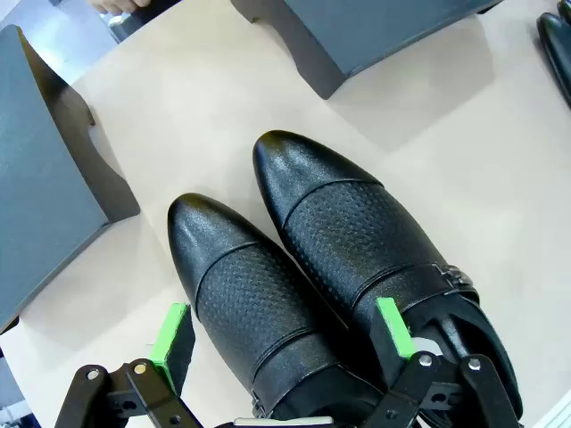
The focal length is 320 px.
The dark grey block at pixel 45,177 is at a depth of 19.9 centimeters.
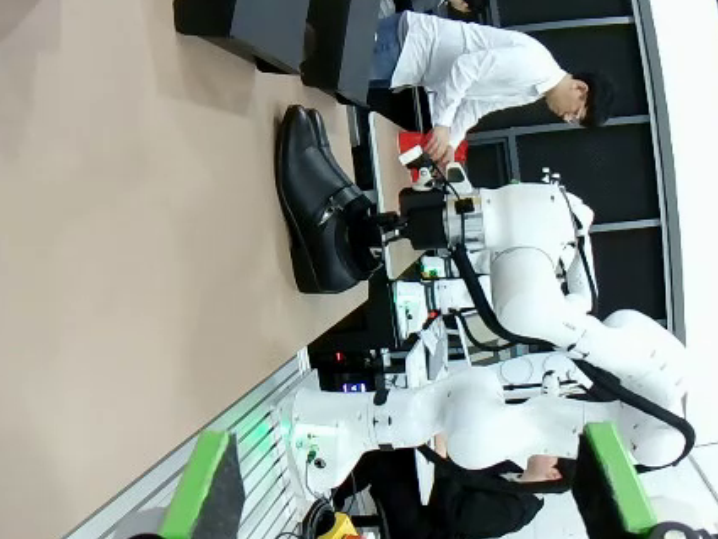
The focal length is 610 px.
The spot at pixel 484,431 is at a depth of 100.6 centimeters.
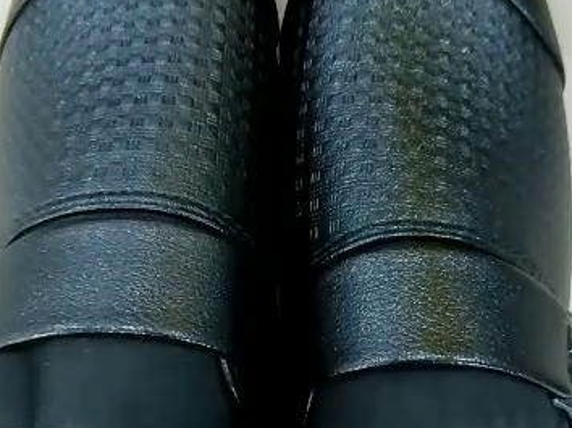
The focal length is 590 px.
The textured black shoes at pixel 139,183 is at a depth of 10.8 centimeters.
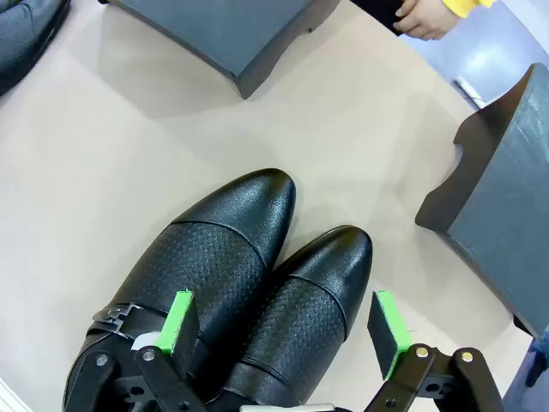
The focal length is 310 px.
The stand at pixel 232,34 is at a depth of 21.4 centimeters.
